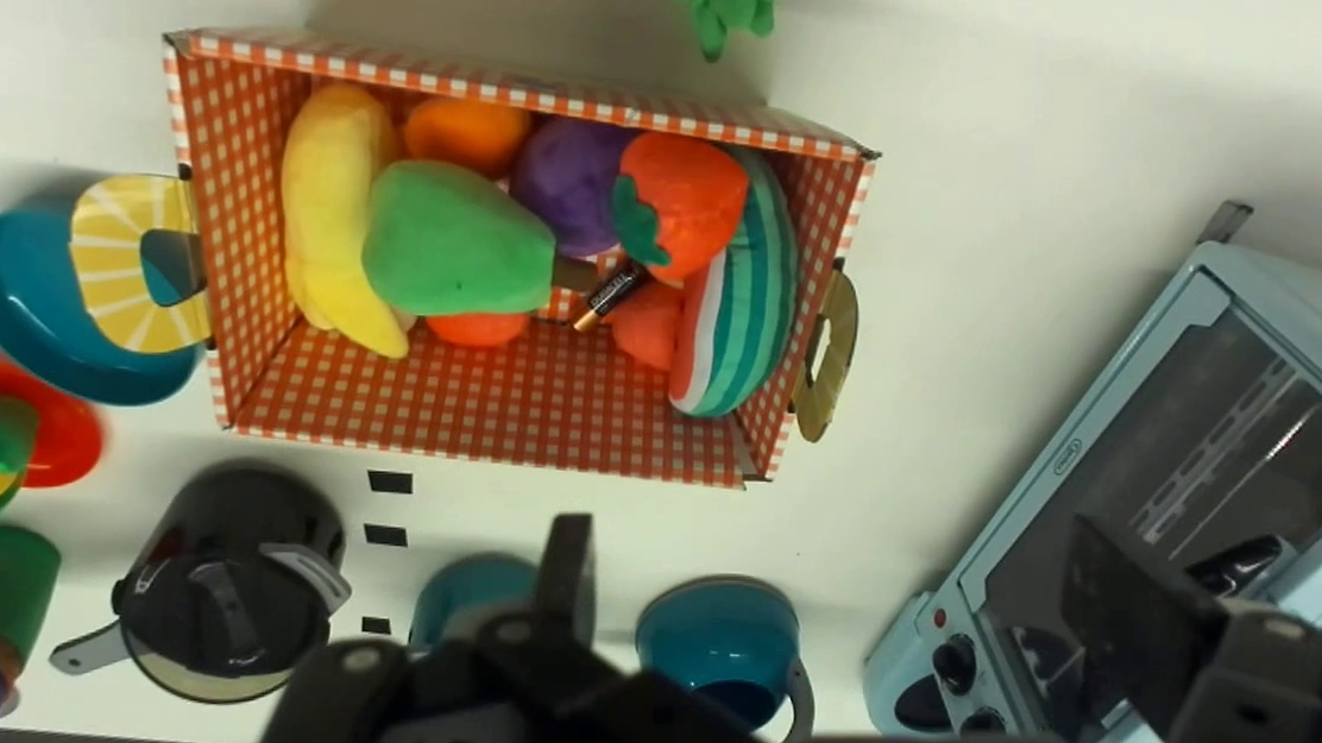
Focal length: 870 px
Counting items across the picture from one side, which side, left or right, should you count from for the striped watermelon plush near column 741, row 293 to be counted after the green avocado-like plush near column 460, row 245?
left
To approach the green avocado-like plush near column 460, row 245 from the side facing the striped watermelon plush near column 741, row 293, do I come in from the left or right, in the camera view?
right
